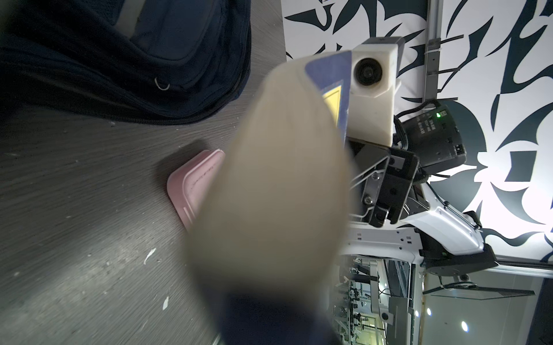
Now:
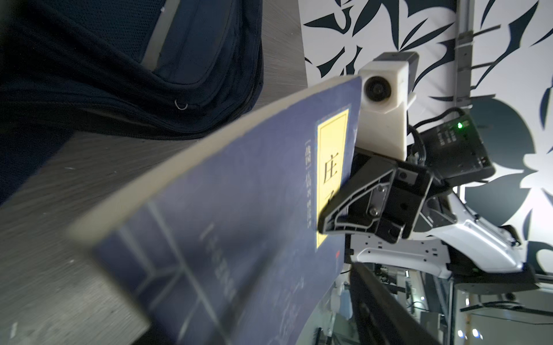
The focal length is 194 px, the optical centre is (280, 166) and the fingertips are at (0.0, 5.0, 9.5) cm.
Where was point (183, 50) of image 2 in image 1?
[166, 19]
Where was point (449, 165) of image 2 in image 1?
[427, 153]
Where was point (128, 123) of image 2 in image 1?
[98, 101]
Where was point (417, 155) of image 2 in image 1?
[400, 144]
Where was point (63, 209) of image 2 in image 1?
[3, 207]
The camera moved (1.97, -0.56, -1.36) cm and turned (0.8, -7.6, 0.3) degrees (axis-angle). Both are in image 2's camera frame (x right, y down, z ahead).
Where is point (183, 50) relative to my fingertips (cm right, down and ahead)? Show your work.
Same point in image 1: (166, 19)
Lens distortion: small
Corrected for the turn = (166, 19) rotated by (-0.8, 7.6, -0.3) degrees = (199, 33)
Disparity in y = 33 − 50 = -17 px
Pixels from centre = 33 − 166 = -133 px
Depth = (focal length × move down − pixels from centre × move ahead) ÷ disparity = (194 × (-0.56) − (-133) × (-1.36)) ÷ (-17) = (-108.64 − 180.88) ÷ (-17) = -289.52 ÷ (-17) = 17.0 cm
Right of the camera ≈ -8.5 cm
Down from the camera ≈ -9.6 cm
Offset = (right, down, depth) − fingertips = (-8.5, -9.6, 17.0) − (0.0, 5.0, 9.5) = (-8.5, -14.6, 7.5) cm
Between the fingers? no
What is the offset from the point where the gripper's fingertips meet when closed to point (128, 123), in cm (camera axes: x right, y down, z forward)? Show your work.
Same point in image 1: (98, 101)
Lens distortion: small
Corrected for the turn = (98, 101) rotated by (-0.8, 7.6, -0.3) degrees = (142, 111)
Disparity in x = 142 − 128 = 14 px
Pixels from centre = 142 − 280 = -138 px
Depth = (focal length × move right − pixels from centre × move ahead) ÷ disparity = (194 × 1.97 − (-138) × (-1.36)) ÷ 14 = (382.18 − 187.68) ÷ 14 = 194.5 ÷ 14 = 13.9 cm
Right of the camera ≈ -10.9 cm
Down from the camera ≈ -2.9 cm
Offset = (right, down, depth) − fingertips = (-10.9, -2.9, 13.9) − (0.0, 5.0, 9.5) = (-10.9, -7.9, 4.4) cm
Between the fingers? no
